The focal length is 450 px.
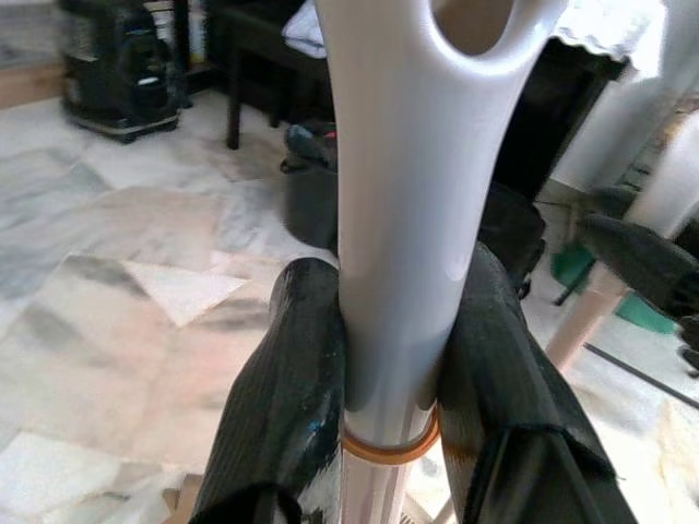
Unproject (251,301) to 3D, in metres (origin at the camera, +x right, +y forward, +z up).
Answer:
(-0.245, 1.039, -0.095)

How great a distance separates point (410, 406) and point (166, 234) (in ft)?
3.833

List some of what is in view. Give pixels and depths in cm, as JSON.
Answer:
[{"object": "white handle", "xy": [398, 218], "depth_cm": 5.9}]

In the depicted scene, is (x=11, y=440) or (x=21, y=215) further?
(x=21, y=215)

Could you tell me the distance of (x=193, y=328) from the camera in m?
0.950

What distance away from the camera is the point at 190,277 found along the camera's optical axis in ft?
3.441

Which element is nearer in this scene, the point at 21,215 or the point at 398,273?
the point at 398,273

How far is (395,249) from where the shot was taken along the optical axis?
0.061 m

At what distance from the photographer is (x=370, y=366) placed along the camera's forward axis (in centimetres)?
7.6

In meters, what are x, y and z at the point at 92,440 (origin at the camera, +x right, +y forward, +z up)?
(-0.455, 0.754, -0.309)

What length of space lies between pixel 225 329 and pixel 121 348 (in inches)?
8.13

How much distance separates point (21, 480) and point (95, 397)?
0.156m

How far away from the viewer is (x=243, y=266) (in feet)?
3.653

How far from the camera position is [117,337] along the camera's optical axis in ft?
2.931

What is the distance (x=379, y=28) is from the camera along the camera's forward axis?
58 mm

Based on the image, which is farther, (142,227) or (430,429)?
(142,227)

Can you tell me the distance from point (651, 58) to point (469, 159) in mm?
1188

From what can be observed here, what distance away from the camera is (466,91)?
5.6 cm
